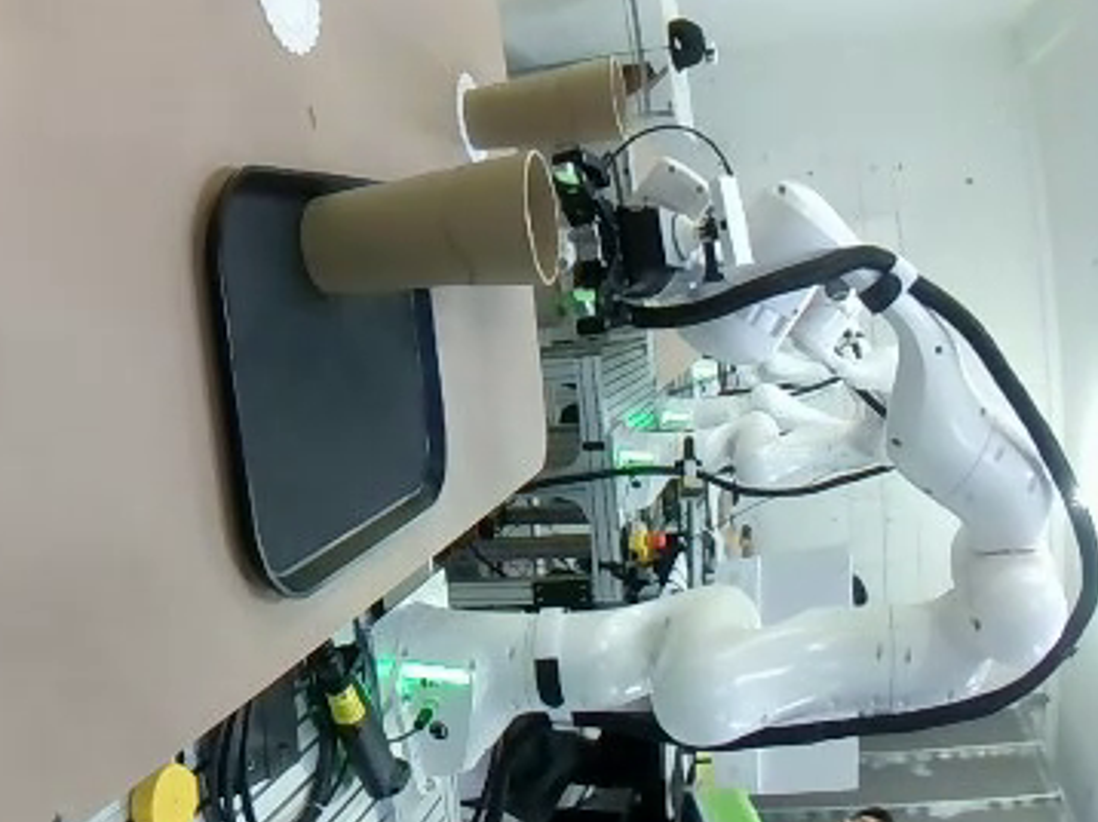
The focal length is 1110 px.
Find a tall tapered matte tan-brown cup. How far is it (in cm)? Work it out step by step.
Pixel: (467, 225)
Edges: (301, 232), (558, 217)
Apparent span = √((558 - 301)² + (232 - 217)²) = 257 px
Actual span ≈ 16.9 cm
Distance from the camera = focal length · actual span / apparent span = 1110 · 16.9 / 257 = 73.0 cm
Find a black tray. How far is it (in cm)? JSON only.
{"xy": [329, 384], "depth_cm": 75.6}
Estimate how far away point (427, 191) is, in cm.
68.3
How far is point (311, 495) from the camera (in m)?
0.721
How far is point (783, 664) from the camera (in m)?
1.031
